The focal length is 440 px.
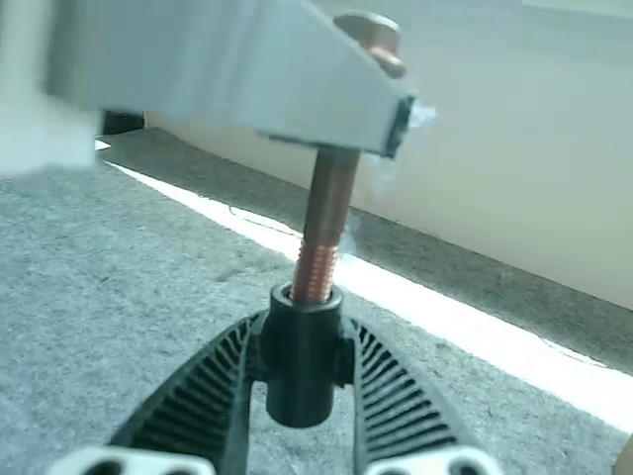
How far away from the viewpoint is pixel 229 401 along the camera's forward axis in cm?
8.9

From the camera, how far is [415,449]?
7.7cm

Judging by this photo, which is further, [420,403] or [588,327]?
[588,327]

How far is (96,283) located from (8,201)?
20.6 cm

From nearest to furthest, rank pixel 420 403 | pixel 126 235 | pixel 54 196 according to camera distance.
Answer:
pixel 420 403 → pixel 126 235 → pixel 54 196

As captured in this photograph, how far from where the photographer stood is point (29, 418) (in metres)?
0.250

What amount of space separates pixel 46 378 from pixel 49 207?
0.265 meters

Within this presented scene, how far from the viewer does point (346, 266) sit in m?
0.436

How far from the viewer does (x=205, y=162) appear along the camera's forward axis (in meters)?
0.648

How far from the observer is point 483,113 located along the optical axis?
17.63 inches

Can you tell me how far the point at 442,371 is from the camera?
0.322 metres

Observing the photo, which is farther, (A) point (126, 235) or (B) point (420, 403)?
(A) point (126, 235)

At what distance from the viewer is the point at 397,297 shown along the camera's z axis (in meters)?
0.400

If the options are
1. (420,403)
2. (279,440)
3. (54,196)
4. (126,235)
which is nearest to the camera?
(420,403)

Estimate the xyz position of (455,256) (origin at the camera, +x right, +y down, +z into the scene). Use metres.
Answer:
(0.137, 0.020, 0.481)

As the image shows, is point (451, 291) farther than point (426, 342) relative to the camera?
Yes

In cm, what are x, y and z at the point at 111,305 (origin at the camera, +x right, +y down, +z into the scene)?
(-16.7, 5.2, 34.5)

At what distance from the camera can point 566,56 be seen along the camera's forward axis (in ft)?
1.290

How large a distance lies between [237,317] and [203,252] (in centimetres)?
10.6

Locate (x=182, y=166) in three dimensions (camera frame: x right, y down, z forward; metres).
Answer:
(-0.204, -0.100, 0.627)

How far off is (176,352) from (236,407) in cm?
24.1

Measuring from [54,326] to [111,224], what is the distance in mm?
164

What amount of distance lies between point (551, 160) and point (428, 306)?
18.5 centimetres
